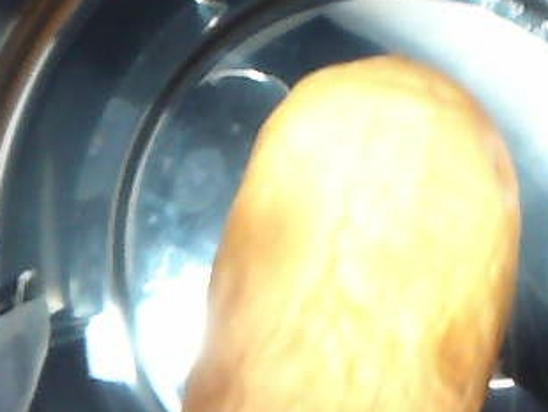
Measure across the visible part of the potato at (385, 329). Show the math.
Actual size ≈ 4.3 cm
Endpoints: (211, 281), (494, 360)
Size in pixels = √((494 - 211)² + (360 - 281)²) = 294 px
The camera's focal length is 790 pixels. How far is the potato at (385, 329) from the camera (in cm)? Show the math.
Distance = focal length · actual size / size in pixels = 790 · 4.3 / 294 = 11.6 cm
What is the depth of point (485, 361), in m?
0.11
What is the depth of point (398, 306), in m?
0.11
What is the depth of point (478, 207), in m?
0.12
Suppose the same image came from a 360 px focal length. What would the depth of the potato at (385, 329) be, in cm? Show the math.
Distance = focal length · actual size / size in pixels = 360 · 4.3 / 294 = 5.3 cm
